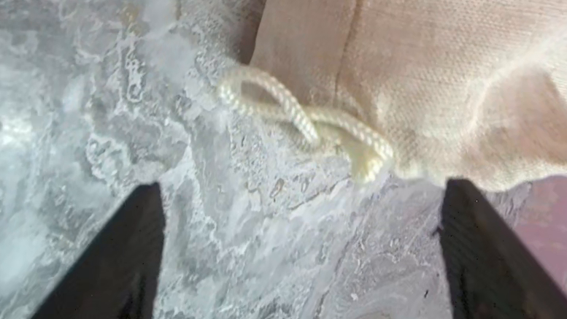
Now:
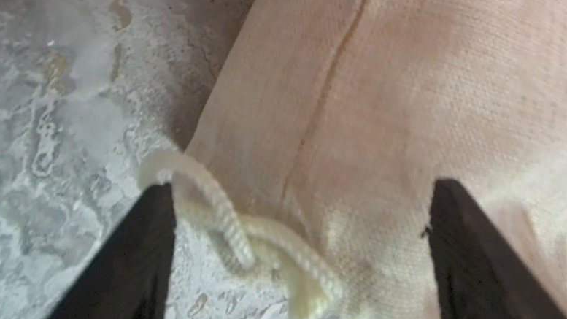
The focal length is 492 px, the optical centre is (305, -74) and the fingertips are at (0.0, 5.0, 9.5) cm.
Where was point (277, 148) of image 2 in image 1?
[326, 52]
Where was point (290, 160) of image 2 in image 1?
[337, 60]
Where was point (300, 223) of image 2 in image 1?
[353, 107]
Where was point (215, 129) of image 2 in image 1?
[271, 45]
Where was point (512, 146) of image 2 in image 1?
[525, 23]
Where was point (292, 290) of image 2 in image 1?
[353, 157]
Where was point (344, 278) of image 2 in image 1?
[394, 143]
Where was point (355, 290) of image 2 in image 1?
[403, 151]
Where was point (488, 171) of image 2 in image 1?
[506, 46]
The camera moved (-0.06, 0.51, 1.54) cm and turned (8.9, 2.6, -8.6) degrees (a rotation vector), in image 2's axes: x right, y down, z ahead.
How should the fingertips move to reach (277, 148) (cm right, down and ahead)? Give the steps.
Match in image 1: (326, 52)
Lens distortion: small, but non-square pixels can throw off triangulation
Depth by eye ≈ 11.4 cm
Right of the camera ≈ -0.6 cm
Down from the camera ≈ 4.8 cm
Offset = (right, down, depth) - fingertips = (-0.6, 4.8, 11.4) - (0.0, 5.0, 9.5) = (-0.6, -0.2, 1.9) cm
Would the fingertips close on that exact spot? no
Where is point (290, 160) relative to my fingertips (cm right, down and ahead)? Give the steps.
Match in image 1: (337, 60)
Lens distortion: small, but non-square pixels can throw off triangulation
Depth by eye ≈ 11.2 cm
Right of the camera ≈ -0.3 cm
Down from the camera ≈ 5.0 cm
Offset = (right, down, depth) - fingertips = (-0.3, 5.0, 11.2) - (0.0, 5.0, 9.5) = (-0.3, 0.0, 1.7) cm
Would the fingertips close on that exact spot? no
